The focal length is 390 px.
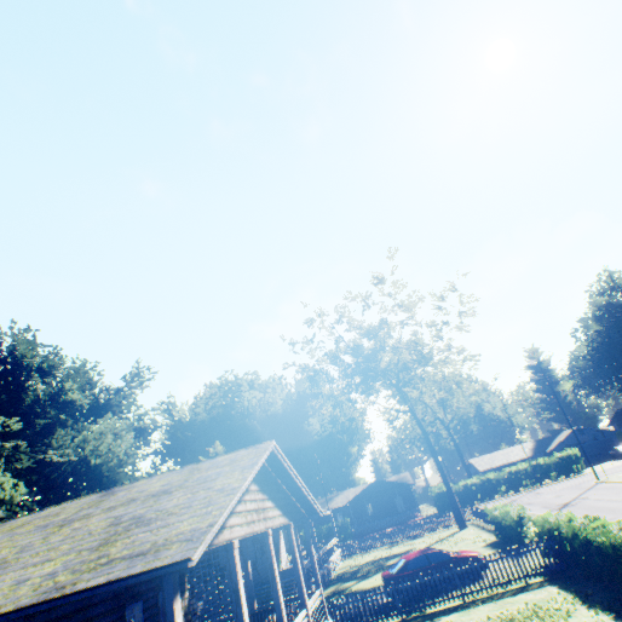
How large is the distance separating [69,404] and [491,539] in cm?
3936

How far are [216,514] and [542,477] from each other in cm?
5539

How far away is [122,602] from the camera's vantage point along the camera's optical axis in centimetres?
959

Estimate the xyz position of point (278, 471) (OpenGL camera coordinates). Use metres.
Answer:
(-1.00, -5.24, -12.24)

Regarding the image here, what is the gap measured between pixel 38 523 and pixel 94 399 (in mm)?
40080

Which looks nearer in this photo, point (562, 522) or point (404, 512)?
point (562, 522)

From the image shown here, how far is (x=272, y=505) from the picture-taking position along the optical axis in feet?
36.4

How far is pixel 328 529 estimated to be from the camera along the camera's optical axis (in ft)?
164

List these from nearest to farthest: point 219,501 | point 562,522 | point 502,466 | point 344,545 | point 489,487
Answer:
point 219,501
point 562,522
point 344,545
point 489,487
point 502,466

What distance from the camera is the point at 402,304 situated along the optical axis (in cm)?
3321

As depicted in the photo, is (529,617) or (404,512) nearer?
(529,617)

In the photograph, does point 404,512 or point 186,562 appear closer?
point 186,562

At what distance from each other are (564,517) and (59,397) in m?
43.5

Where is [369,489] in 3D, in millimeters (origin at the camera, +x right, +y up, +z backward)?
(9196, -27798, -57416)

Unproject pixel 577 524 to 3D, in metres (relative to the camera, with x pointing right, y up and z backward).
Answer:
(9.68, -7.78, -12.93)

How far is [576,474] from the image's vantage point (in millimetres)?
45334

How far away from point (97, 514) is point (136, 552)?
12.9 feet

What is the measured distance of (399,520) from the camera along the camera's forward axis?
5479 centimetres

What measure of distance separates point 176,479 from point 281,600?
13.3 ft

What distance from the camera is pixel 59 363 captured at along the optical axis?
39587 millimetres

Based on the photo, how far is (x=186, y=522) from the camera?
647cm

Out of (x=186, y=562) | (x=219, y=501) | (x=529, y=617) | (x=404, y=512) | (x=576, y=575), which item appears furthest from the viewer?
(x=404, y=512)

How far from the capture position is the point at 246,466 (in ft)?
29.6
